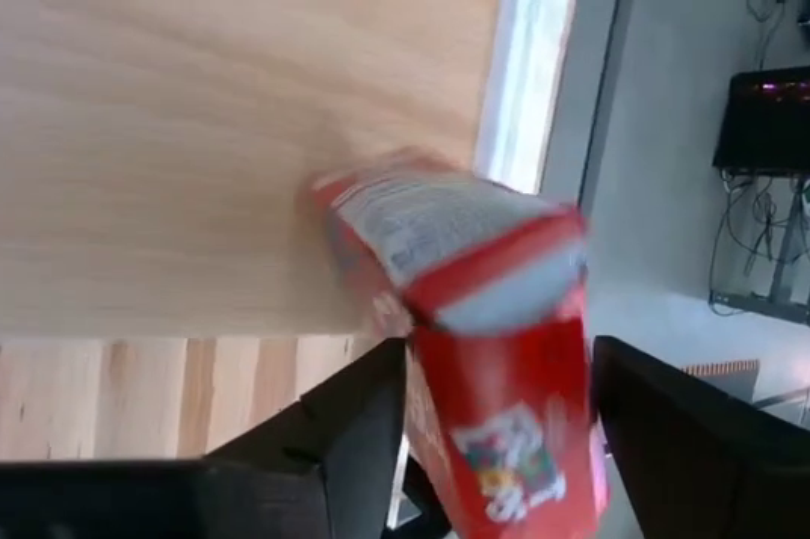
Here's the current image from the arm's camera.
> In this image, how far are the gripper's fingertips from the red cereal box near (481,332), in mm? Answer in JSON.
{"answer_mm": 17}
